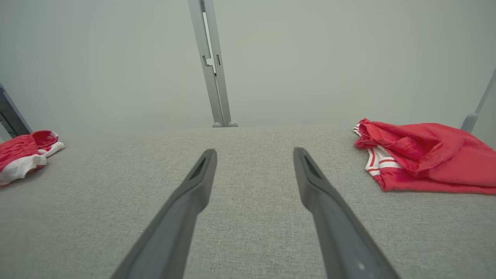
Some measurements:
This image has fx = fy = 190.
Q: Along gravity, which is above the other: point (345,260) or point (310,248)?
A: point (345,260)
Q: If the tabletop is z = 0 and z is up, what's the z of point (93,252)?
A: ~0.0 cm
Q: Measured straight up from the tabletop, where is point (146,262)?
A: ~14.3 cm
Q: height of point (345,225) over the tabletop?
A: ~13.6 cm
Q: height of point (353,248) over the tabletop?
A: ~13.7 cm
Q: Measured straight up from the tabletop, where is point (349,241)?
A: ~13.7 cm
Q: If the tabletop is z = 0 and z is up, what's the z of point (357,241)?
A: ~13.7 cm
